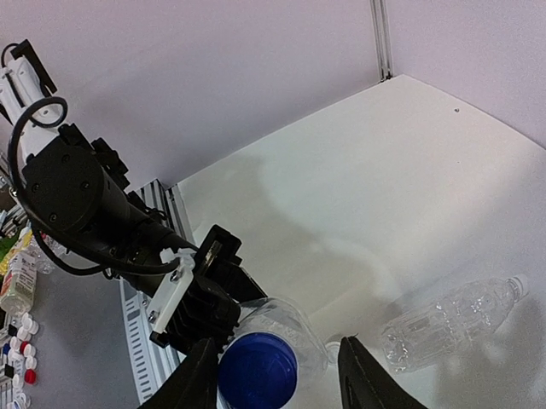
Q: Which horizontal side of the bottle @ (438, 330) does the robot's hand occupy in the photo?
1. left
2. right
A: 1
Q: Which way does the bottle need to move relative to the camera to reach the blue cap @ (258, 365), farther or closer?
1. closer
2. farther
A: 1
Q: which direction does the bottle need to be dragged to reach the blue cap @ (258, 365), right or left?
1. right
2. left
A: 2
